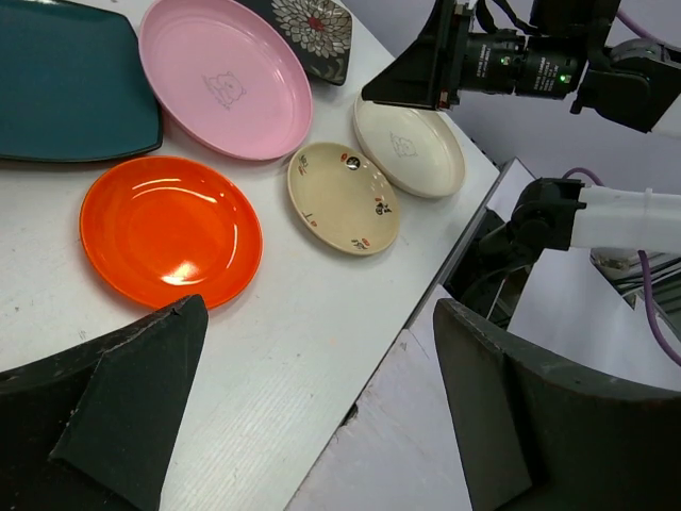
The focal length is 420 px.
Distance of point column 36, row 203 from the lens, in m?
I'd estimate 0.326 m.
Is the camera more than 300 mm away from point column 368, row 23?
Yes
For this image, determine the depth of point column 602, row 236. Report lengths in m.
About 0.460 m.
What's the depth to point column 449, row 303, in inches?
5.2 in from the camera.
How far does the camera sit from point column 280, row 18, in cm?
58.6 cm from the camera.
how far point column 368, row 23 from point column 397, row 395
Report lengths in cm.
approx 66.3 cm
